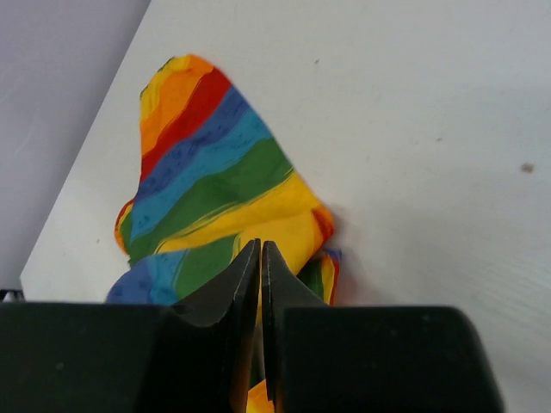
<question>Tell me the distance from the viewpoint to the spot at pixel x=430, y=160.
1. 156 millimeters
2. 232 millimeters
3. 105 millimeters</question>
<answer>2. 232 millimeters</answer>
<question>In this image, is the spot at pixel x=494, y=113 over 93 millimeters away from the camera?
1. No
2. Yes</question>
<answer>2. Yes</answer>
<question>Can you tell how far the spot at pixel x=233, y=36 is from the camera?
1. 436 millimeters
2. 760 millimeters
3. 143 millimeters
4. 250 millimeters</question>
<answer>1. 436 millimeters</answer>
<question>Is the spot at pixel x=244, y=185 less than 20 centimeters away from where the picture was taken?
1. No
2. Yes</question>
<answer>1. No</answer>
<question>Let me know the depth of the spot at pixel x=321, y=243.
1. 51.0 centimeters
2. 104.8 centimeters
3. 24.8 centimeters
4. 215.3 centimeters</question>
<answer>3. 24.8 centimeters</answer>
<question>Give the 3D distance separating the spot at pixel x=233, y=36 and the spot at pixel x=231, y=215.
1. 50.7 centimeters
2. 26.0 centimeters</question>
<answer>2. 26.0 centimeters</answer>
